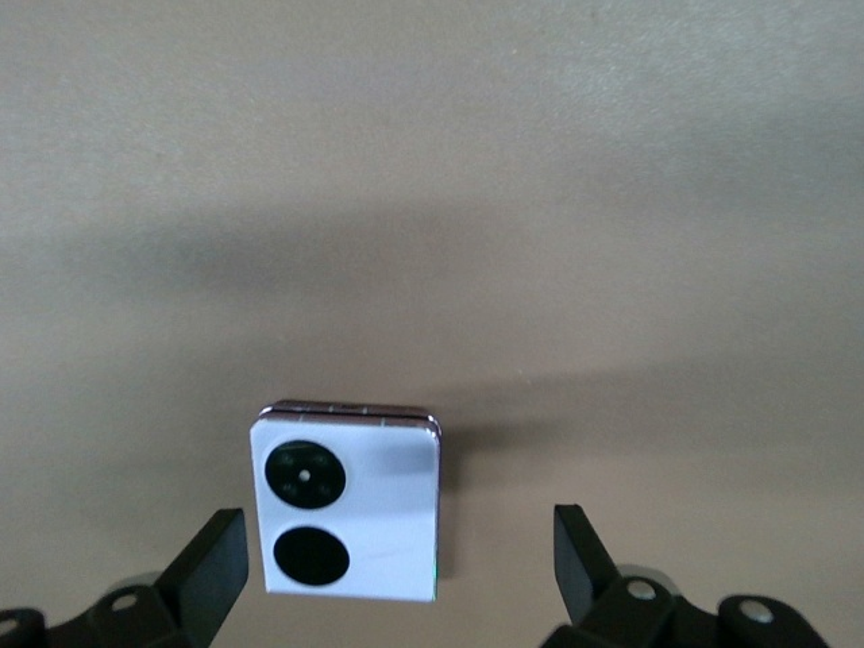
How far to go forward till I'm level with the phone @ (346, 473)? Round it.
roughly 4 centimetres
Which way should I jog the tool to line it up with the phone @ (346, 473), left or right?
left
